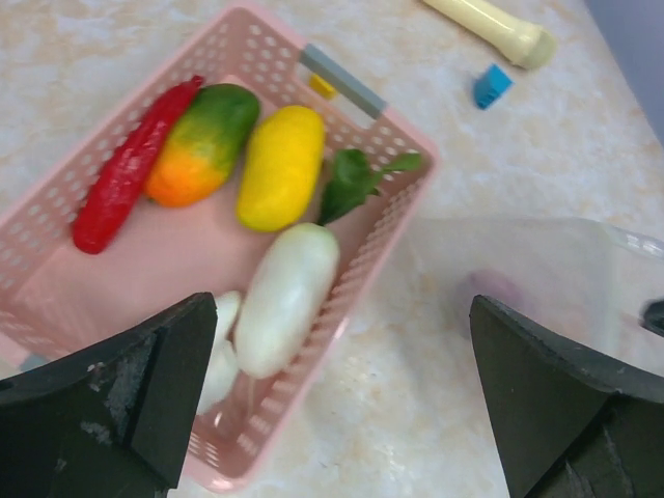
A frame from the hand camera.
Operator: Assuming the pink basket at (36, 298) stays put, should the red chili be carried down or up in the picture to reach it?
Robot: down
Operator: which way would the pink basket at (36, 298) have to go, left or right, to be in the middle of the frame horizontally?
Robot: right
